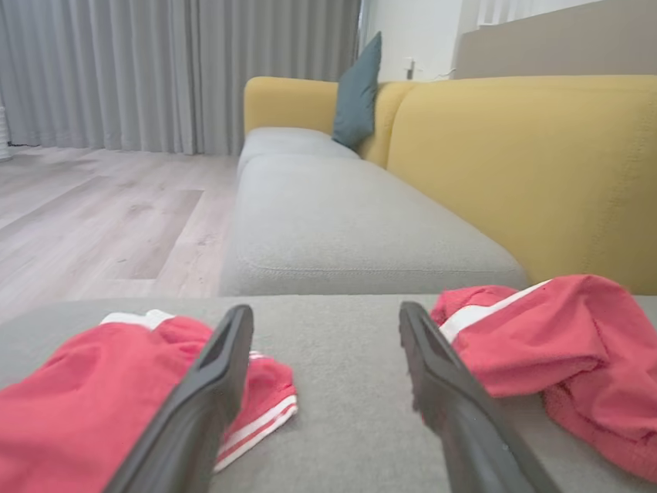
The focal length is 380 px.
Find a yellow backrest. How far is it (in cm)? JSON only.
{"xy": [595, 167], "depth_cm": 61.0}
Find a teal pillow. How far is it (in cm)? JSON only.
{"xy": [358, 79], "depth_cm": 177.0}
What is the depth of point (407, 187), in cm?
116.7
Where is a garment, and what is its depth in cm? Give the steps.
Pixel: (560, 340)
Endpoints: (555, 421), (627, 291)
Span in pixels = sqrt((627 - 555)**2 + (421 - 291)**2) = 149 px
Physical span ~ 11.0 cm
Distance from the camera = focal length * physical span / span in pixels = 380 * 11.0 / 149 = 28.1 cm
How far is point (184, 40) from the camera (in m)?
3.013
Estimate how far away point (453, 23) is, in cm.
164.7
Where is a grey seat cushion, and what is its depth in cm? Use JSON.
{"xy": [341, 232], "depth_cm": 69.8}
